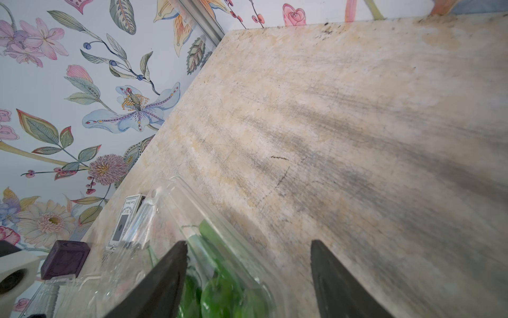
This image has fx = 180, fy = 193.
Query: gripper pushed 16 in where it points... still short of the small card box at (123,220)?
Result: no
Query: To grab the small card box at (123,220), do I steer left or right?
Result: left
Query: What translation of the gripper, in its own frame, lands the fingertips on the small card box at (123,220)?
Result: left: 9.0 in, then down: 6.3 in, then forward: 6.9 in
